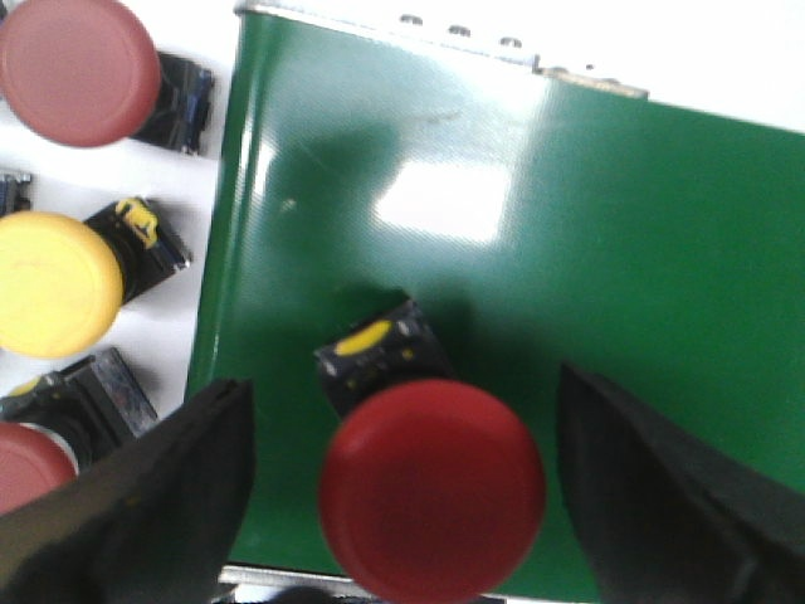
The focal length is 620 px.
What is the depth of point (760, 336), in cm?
18.4
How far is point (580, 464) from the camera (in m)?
0.11
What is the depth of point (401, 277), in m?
0.17
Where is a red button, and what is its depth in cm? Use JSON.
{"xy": [432, 496], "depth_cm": 11.4}
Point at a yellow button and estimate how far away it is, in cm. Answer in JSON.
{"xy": [59, 271], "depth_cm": 15.8}
